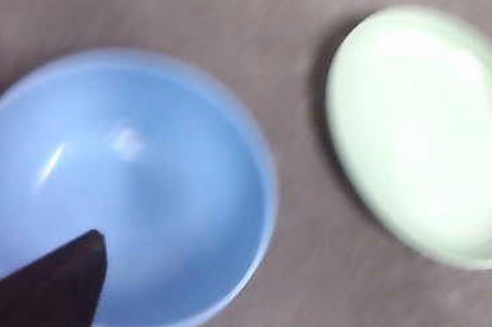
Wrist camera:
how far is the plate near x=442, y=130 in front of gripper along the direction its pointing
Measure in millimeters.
approx. 316 mm
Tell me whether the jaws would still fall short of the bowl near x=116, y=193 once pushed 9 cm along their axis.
yep
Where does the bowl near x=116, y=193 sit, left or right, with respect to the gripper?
left
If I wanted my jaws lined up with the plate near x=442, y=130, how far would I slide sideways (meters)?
right 0.083 m
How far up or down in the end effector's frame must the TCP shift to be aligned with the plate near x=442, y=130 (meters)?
down 0.112 m
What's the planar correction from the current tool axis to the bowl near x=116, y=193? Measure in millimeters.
left 118 mm, then down 93 mm
